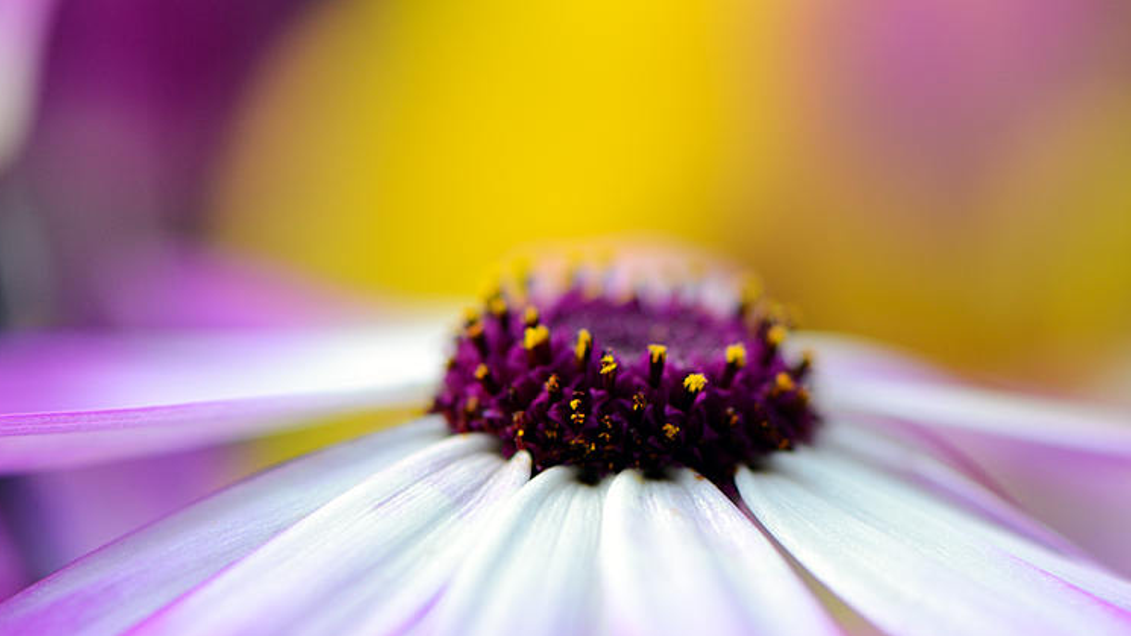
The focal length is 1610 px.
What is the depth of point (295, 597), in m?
0.044
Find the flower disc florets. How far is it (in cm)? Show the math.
Position in the image: (626, 383)
Opposite edges: (447, 371), (808, 395)
Size in the image = √((808 − 447)² + (395 − 371)²) = 362 px
Real size ≈ 1.3 cm
Depth = focal length × real size / size in the image = 1610 × 1.3 / 362 = 5.8 cm
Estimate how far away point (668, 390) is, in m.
0.057
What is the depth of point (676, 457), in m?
0.055
